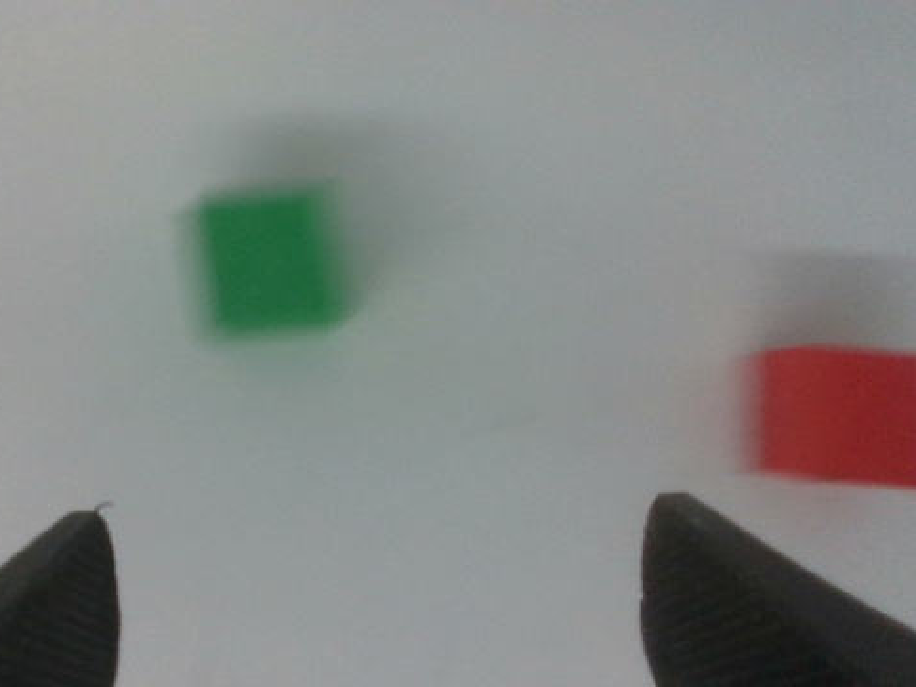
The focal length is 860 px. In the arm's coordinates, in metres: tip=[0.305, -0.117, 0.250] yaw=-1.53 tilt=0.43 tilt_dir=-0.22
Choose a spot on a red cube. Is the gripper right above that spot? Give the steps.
Red cube: pixel (846, 422)
Spot straight below the gripper: (302, 450)
Error right in the image ~ 0.185 m
Error up in the image ~ 0.008 m
Image right, in the arm's axes = (cos(yaw), sin(yaw)) = (cos(-1.53), sin(-1.53)) = (0.041, -0.999)
Image up, in the arm's axes = (-sin(yaw), cos(yaw)) = (0.999, 0.041)
Move = error right * image right + error up * image up = 0.185 * (0.041, -0.999) + 0.008 * (0.999, 0.041) = (0.016, -0.184) m
Goal = tip + move = (0.305, -0.117) + (0.016, -0.184) = (0.321, -0.301) m
Length of the move = sqrt(0.016**2 + (-0.184)**2) = 0.185 m
Lined up (within 0.02 m)? 0.185 >= 0.02, so no
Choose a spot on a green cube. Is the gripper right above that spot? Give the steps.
Green cube: pixel (266, 241)
Spot straight below the gripper: (302, 450)
Error right in the image ~ -0.013 m
Error up in the image ~ 0.079 m
Image right, in the arm's axes = (cos(yaw), sin(yaw)) = (cos(-1.53), sin(-1.53)) = (0.041, -0.999)
Image up, in the arm's axes = (-sin(yaw), cos(yaw)) = (0.999, 0.041)
Move = error right * image right + error up * image up = -0.013 * (0.041, -0.999) + 0.079 * (0.999, 0.041) = (0.078, 0.016) m
Goal = tip + move = (0.305, -0.117) + (0.078, 0.016) = (0.383, -0.101) m
Length of the move = sqrt(0.078**2 + 0.016**2) = 0.080 m
Lined up (within 0.02 m)? 0.080 >= 0.02, so no
